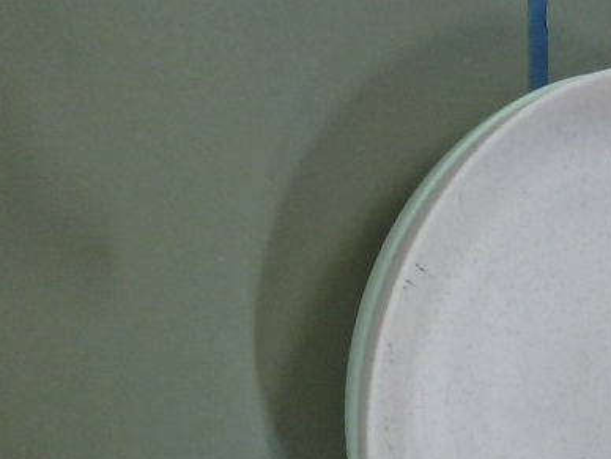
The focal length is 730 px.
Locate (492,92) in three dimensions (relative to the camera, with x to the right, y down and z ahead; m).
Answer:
(0.070, -0.052, 0.275)

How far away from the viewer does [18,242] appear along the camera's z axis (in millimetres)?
211

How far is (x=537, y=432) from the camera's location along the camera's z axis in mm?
286

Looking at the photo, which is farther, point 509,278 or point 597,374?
point 597,374

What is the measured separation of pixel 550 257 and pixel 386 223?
0.066 m

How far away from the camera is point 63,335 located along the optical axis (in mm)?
220

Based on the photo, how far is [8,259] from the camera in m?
0.211

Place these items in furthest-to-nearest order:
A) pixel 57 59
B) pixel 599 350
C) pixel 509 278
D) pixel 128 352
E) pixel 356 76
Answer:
pixel 599 350 → pixel 509 278 → pixel 356 76 → pixel 128 352 → pixel 57 59

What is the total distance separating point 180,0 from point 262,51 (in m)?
0.031

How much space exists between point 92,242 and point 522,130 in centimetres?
14.6

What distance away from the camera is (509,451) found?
0.281m

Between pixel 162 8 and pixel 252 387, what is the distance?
0.413ft

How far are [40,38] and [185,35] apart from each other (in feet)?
0.141

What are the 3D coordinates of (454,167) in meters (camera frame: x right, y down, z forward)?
(0.049, -0.020, 0.239)

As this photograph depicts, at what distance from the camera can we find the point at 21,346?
21.5 centimetres

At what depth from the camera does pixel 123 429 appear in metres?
0.231

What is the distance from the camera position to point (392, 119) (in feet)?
0.846

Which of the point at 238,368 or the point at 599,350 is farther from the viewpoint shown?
the point at 599,350

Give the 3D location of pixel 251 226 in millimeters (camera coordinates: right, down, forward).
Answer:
(-18, -1, 241)

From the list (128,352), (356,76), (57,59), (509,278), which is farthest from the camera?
(509,278)

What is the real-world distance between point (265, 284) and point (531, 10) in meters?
0.146

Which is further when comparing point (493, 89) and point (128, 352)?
point (493, 89)

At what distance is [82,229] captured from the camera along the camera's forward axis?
218mm
